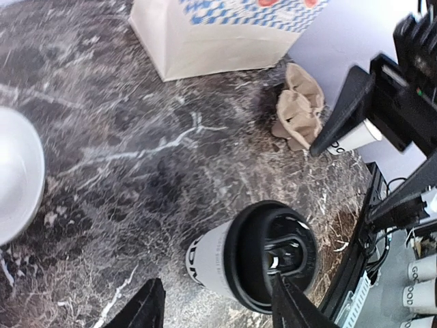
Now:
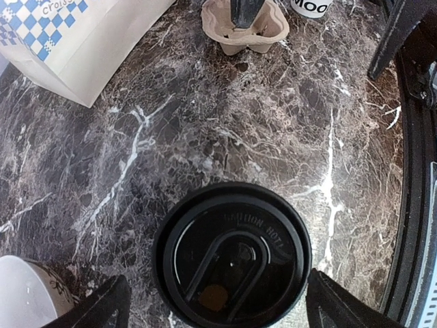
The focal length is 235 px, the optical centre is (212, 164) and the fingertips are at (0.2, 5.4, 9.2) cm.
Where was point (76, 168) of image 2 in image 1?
[122, 110]
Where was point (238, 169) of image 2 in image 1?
[239, 209]
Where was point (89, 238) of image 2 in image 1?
[91, 170]
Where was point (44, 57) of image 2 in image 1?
[195, 22]
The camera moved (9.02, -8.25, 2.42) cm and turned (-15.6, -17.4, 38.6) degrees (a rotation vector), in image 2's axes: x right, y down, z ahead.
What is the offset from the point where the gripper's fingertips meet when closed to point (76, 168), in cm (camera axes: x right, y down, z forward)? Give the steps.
Same point in image 1: (122, 110)
Lens distortion: too large to triangulate
Estimated depth ≈ 25.1 cm
Right of the camera ≈ -16.5 cm
Down from the camera ≈ 0.4 cm
From the fingertips = (right, down, depth) - fingertips = (-16.5, 0.4, 25.1) - (0.2, 5.4, 9.2) = (-16.7, -5.0, 15.9) cm
Would closing now pinch that exact spot? no
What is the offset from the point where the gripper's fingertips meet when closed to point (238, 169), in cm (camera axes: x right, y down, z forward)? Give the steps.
Same point in image 1: (239, 209)
Lens distortion: small
With the camera's turn undone = (239, 209) rotated by (15.6, 17.4, -38.6) degrees = (314, 96)
Parallax in x = 314 - 238 = 76 px
Pixels from centre = 314 - 212 = 102 px
Depth = (focal length * move right - pixels from centre * move ahead) / parallax = (235 * 9.02 - 102 * 2.42) / 76 = (2119.7 - 246.84) / 76 = 1872.86 / 76 = 24.6 cm
Right of the camera = (x - centre x) * depth / focal length = (238 - 212) * 24.6 / 235 = 2.7 cm
Down from the camera = (y - centre y) * depth / focal length = (169 - 164) * 24.6 / 235 = 0.5 cm
From the fingertips = (right, down, depth) - fingertips = (2.7, 0.5, 24.6) - (0.2, 5.4, 9.2) = (2.5, -4.9, 15.4) cm
Would closing now pinch that exact spot? no
